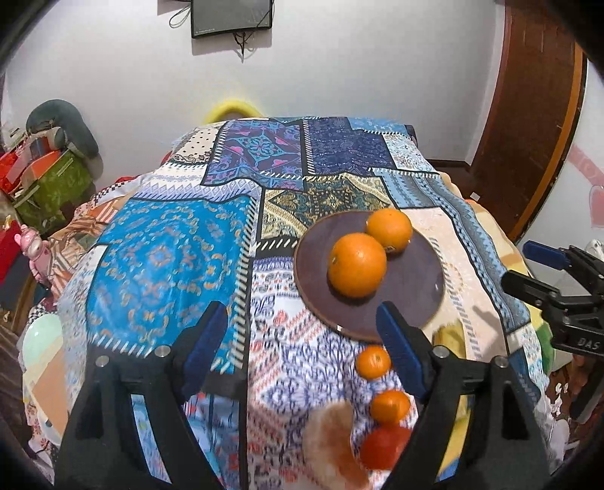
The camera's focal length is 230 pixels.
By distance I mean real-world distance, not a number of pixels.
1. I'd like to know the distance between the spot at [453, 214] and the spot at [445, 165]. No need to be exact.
75in
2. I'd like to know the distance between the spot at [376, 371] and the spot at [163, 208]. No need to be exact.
14in
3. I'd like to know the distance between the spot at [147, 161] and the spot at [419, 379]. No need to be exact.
61in
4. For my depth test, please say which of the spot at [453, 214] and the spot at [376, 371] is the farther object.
the spot at [453, 214]
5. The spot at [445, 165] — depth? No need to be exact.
71in
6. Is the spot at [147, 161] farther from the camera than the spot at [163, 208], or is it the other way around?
the spot at [147, 161]
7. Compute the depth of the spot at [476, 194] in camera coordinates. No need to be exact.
62in
